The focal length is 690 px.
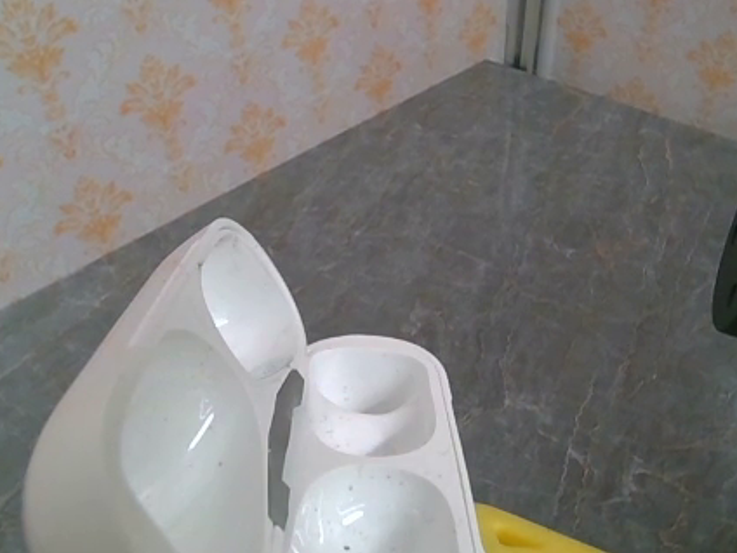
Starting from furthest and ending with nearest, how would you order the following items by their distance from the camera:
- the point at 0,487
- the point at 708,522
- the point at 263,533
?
the point at 0,487 > the point at 708,522 > the point at 263,533

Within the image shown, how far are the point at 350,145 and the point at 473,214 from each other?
0.482 feet

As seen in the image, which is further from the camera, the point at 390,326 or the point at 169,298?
the point at 390,326

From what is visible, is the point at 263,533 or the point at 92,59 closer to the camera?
the point at 263,533

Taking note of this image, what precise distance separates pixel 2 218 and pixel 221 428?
43.1 cm

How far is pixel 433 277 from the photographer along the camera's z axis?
465 mm

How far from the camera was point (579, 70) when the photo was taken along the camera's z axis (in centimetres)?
72.7

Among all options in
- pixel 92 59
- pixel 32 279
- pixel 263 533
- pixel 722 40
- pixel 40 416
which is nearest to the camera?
pixel 263 533

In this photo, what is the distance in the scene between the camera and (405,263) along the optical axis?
478 millimetres

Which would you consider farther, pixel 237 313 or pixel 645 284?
pixel 645 284

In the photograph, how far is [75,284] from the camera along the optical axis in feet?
1.561

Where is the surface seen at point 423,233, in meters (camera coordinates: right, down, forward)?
(0.040, -0.031, 0.502)

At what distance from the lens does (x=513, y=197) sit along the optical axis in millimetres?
532

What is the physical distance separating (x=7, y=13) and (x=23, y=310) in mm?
190

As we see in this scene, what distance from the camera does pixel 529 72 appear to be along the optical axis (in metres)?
0.747

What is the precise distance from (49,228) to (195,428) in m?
0.447

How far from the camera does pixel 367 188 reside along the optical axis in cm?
55.0

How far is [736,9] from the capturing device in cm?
59.1

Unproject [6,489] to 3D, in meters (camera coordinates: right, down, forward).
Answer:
(-0.190, 0.112, 0.351)

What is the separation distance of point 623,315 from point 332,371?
14.63 inches

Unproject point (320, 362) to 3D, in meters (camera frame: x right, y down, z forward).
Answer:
(-0.007, 0.012, 0.095)

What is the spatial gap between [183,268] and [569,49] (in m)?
0.730

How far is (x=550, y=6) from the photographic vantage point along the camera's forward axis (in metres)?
0.705
